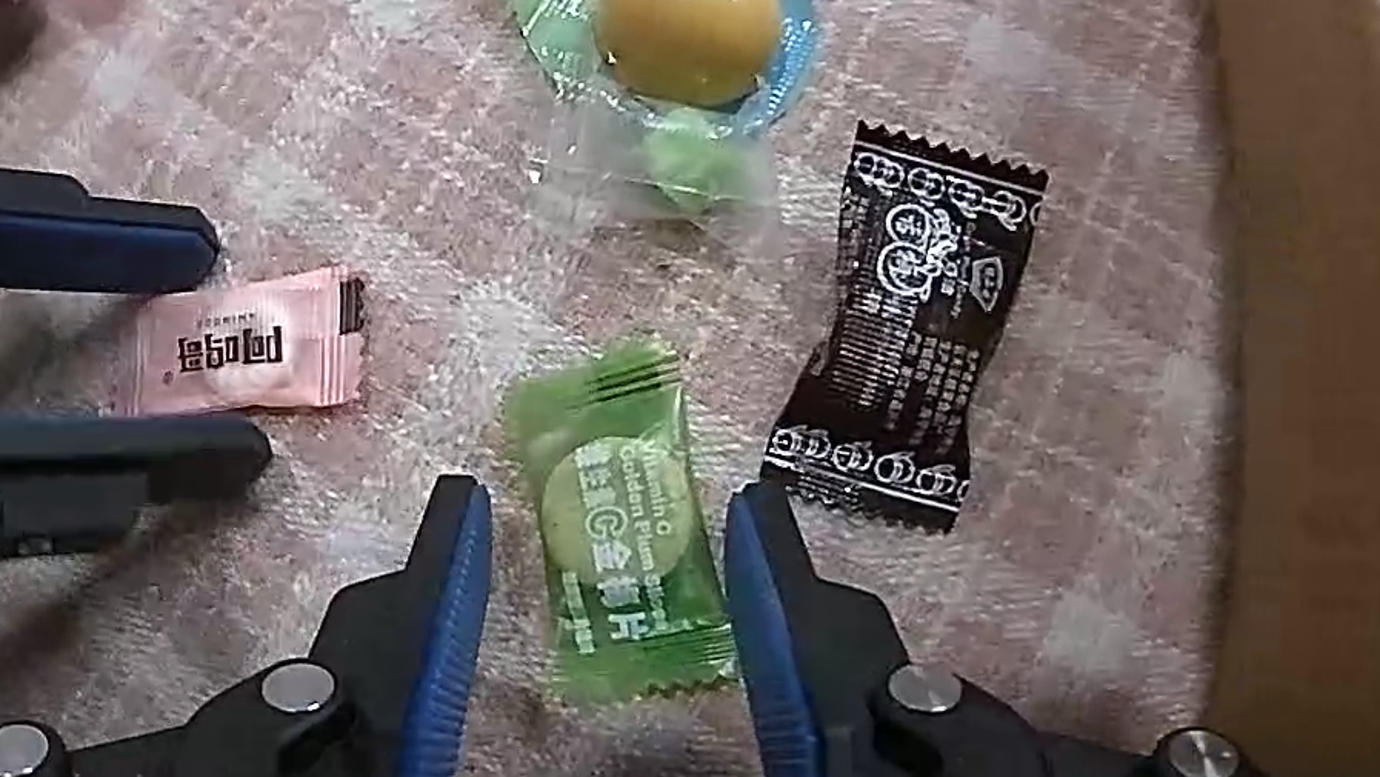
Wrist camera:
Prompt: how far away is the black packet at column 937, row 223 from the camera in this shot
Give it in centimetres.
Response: 12.2 centimetres or so.

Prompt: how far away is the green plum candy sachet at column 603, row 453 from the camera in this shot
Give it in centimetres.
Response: 12.4 centimetres or so.

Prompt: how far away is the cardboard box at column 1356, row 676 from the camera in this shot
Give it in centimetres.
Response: 6.1 centimetres or so.

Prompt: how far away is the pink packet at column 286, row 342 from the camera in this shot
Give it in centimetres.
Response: 14.2 centimetres or so.

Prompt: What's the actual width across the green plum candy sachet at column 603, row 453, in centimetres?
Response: 2.1 centimetres or so.

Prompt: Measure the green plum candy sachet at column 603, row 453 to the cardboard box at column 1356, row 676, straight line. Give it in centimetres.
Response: Approximately 9.5 centimetres.

